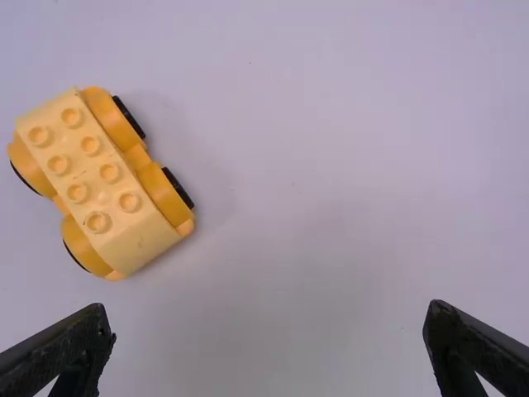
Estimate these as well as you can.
the yellow car width estimate:
5.1 cm.
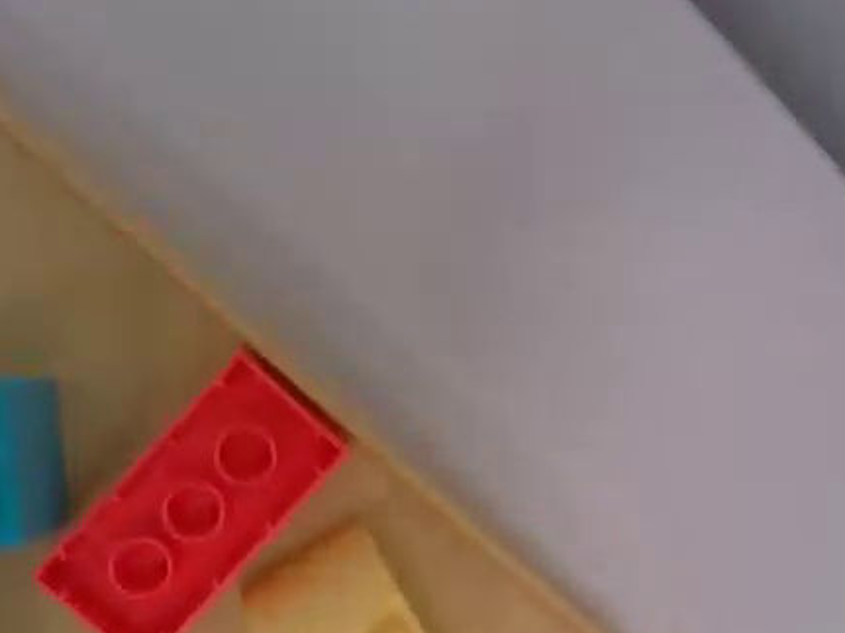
the red block width estimate:
3.2 cm.
